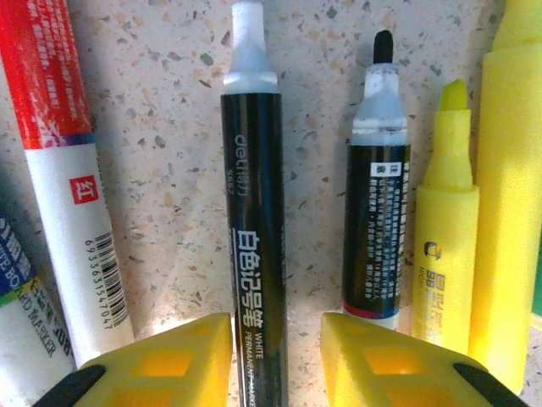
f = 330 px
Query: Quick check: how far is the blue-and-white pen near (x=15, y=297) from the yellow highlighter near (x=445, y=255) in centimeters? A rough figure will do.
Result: 11 centimetres
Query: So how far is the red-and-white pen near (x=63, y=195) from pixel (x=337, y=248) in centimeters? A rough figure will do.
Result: 7 centimetres
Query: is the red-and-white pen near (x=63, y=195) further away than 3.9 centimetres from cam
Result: Yep
